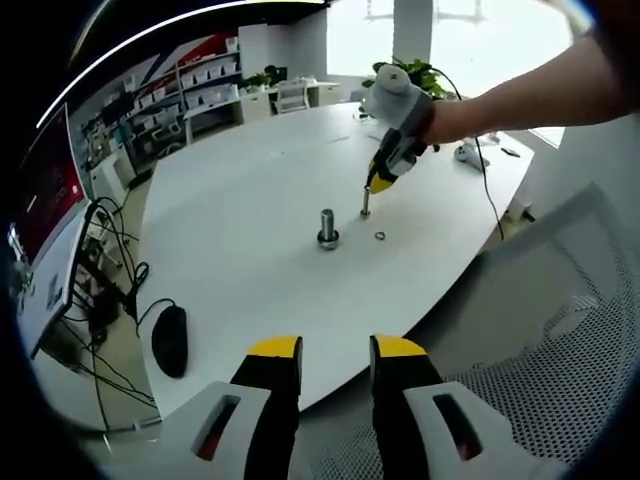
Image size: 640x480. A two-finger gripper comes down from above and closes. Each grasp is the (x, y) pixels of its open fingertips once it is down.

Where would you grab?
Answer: [[310, 228], [345, 230]]

